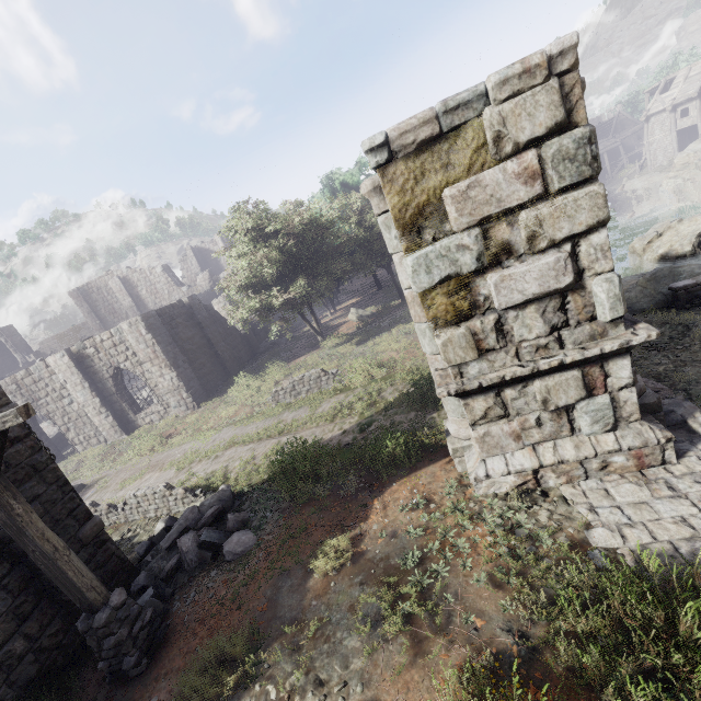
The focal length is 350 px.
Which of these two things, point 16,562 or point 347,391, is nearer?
point 16,562

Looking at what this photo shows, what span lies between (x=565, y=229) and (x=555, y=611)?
15.3 ft

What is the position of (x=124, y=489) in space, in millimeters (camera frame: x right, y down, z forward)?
(-8777, 5377, 13602)

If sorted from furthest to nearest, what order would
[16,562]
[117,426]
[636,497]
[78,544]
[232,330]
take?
[232,330] → [117,426] → [78,544] → [16,562] → [636,497]

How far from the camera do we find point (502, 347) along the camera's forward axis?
538 centimetres

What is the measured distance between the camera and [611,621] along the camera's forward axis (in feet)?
12.5

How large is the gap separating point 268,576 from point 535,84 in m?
8.46

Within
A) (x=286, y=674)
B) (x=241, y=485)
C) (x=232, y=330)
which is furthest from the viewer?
(x=232, y=330)

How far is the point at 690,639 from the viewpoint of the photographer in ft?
10.9

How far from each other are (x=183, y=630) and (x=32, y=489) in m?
3.96

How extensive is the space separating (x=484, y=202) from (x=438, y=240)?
73cm

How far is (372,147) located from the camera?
4.52 metres

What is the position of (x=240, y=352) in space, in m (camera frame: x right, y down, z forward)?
(-8.55, 0.13, 27.23)

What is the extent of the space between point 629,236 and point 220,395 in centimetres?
3285

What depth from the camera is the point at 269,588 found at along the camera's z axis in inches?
244

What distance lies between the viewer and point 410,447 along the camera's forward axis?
324 inches

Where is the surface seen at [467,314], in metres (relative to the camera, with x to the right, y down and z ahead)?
(1.76, -0.54, 5.27)

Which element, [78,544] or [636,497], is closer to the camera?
[636,497]

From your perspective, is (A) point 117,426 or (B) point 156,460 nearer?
(B) point 156,460

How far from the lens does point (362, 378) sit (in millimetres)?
13500

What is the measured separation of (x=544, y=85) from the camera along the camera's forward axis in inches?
159

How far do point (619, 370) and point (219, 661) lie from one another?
7361mm

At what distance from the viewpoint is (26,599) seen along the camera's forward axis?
6348 millimetres
